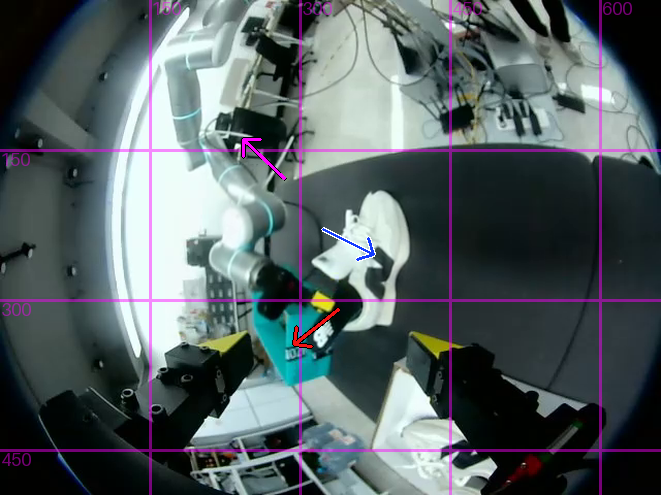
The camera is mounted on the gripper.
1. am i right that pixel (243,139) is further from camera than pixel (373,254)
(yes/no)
yes
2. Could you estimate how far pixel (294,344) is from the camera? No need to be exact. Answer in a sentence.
The distance between the camera and pixel (294,344) comes out to 22 inches.
